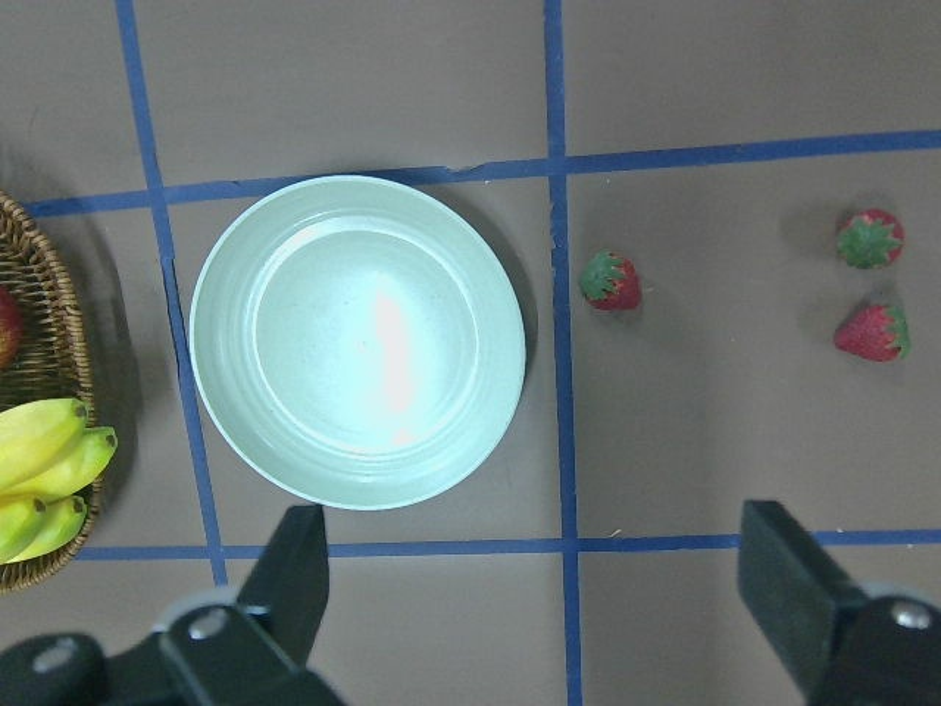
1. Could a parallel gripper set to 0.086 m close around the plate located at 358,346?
no
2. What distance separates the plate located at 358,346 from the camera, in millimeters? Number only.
416
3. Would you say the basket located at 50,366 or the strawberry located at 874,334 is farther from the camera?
basket
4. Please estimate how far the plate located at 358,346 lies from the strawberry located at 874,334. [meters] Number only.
0.290
